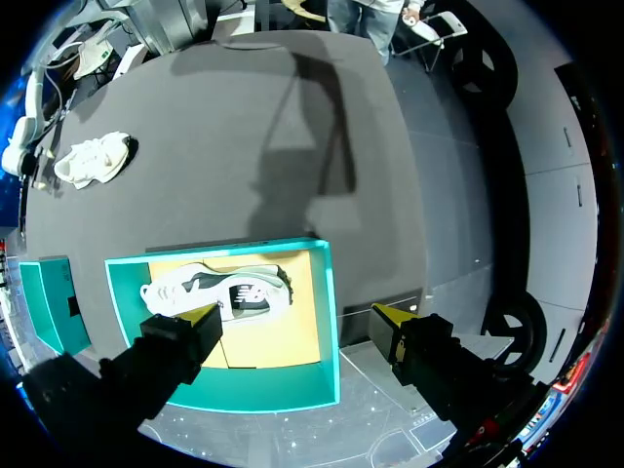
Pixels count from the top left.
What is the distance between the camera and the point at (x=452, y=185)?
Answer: 1305 mm
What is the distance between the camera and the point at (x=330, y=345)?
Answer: 296 mm
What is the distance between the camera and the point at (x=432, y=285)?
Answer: 1286 mm
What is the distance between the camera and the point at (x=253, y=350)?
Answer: 385 mm
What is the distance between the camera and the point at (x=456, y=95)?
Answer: 1337 mm
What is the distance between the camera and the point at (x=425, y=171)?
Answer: 1270 mm
